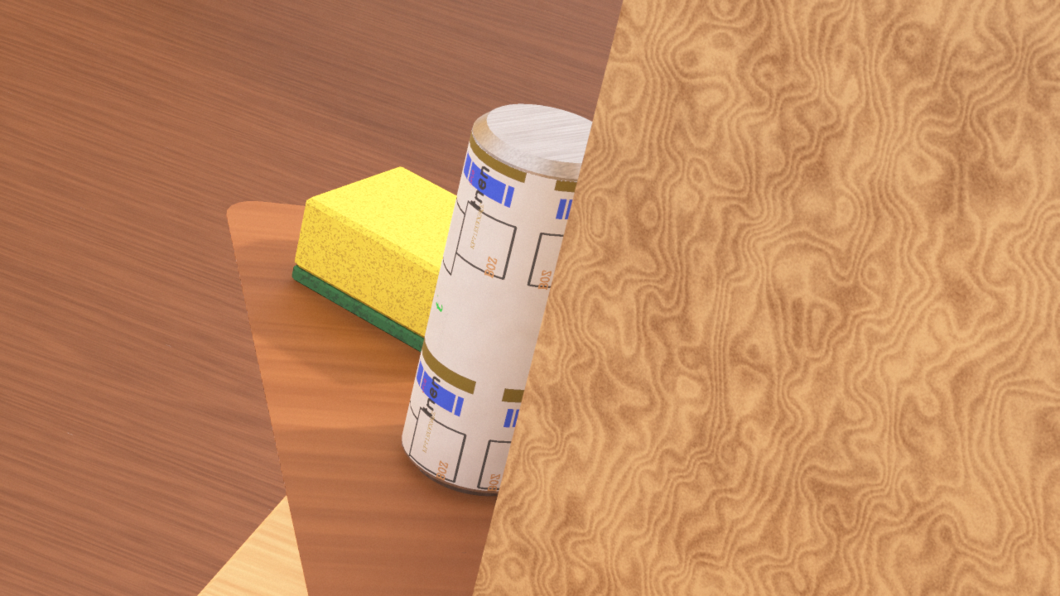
1. Checking: how far is the can @ (493, 293) from my camera right now, in inches? Number only.
31.7
2. depth from camera for the spot at pixel (352, 283)
Use inches. Number only.
37.0
3. The spot at pixel (518, 552) or the spot at pixel (76, 65), farther from camera?
spot at pixel (76, 65)
4. How far is the spot at pixel (275, 474) from where the picture was taken, in inches? Number only.
86.3
